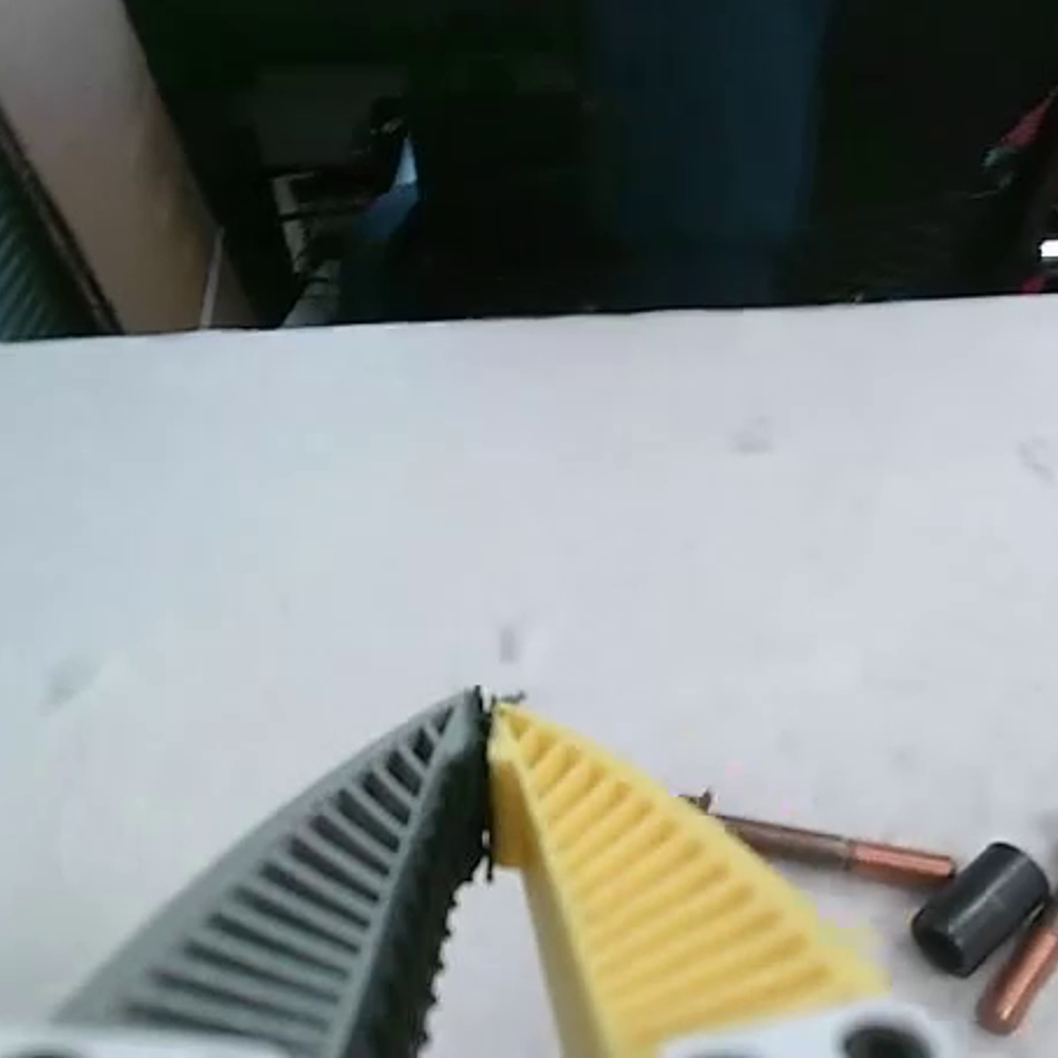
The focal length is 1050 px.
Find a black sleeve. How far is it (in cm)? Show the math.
Pixel: (979, 907)
Opposite edges: (927, 956), (1033, 861)
Size in pixels = √((1033 - 927)² + (956 - 861)²) = 142 px
Actual size ≈ 3.5 cm
Depth = focal length · actual size / size in pixels = 1050 · 3.5 / 142 = 25.9 cm
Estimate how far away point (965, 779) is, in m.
0.283
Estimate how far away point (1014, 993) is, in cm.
24.0
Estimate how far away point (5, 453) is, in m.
0.432
